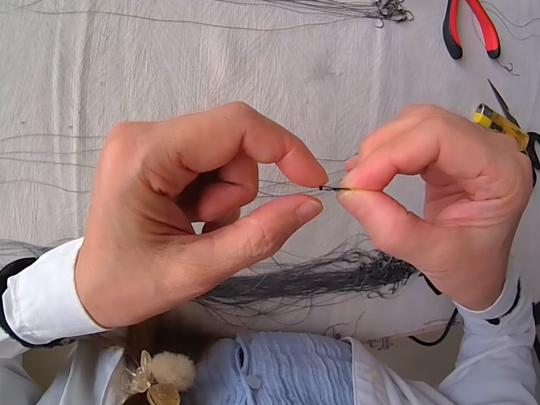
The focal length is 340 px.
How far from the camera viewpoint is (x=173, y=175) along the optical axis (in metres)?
0.10

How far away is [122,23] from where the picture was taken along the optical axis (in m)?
0.20

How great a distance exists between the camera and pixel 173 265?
0.11m

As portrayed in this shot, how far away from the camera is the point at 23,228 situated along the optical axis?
0.22 meters

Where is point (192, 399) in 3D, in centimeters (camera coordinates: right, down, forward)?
(-4.9, 13.1, 18.9)

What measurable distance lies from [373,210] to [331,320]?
0.666 ft

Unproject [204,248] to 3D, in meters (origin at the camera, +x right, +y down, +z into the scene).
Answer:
(-0.023, 0.016, 0.117)

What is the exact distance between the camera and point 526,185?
0.10 m

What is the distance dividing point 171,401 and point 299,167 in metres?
0.15

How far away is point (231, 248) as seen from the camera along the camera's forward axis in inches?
4.57

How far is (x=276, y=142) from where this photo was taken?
0.11 meters

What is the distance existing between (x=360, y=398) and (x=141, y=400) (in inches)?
5.34

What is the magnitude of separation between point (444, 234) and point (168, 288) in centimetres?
10.7

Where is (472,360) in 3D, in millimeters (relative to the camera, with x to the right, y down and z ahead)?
(189, 152, 246)

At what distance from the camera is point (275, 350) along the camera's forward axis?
22.9 cm

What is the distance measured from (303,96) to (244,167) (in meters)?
0.14

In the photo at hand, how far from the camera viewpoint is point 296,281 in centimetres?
27.5
